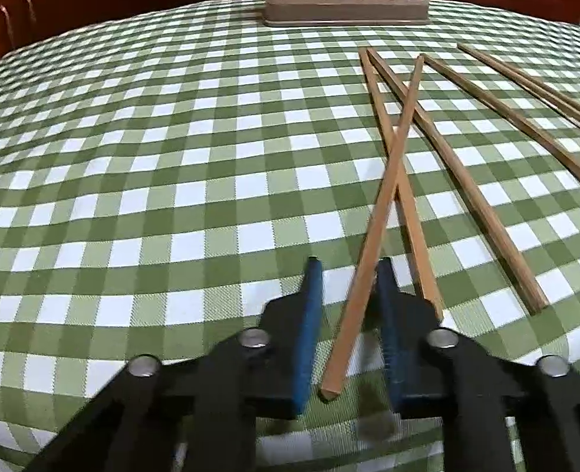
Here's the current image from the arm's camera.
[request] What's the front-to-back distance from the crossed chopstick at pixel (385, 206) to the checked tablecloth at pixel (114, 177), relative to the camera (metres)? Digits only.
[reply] 0.03
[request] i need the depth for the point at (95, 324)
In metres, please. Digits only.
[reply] 0.12
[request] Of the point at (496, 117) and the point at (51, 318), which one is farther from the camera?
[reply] point at (496, 117)
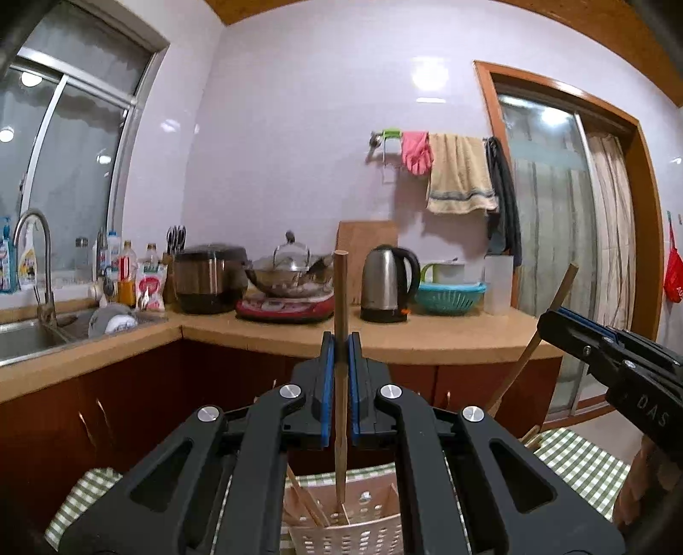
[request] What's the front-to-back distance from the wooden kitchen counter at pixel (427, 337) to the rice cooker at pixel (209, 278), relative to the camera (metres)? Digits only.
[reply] 0.19
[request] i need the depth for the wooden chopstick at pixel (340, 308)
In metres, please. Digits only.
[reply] 0.11
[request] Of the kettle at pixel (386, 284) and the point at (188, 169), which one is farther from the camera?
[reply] point at (188, 169)
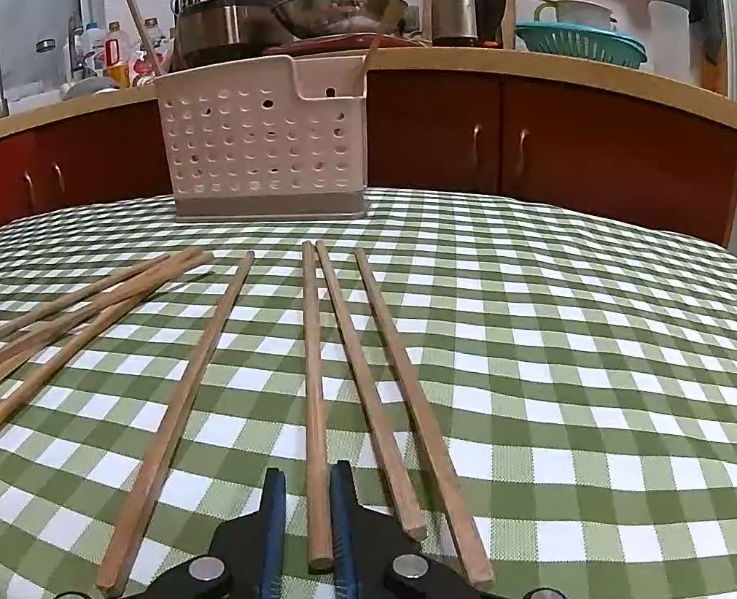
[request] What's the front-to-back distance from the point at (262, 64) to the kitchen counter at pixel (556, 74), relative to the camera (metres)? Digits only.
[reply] 0.21
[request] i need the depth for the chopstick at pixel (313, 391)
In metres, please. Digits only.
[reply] 0.16
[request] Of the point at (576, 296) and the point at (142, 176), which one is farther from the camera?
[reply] point at (142, 176)
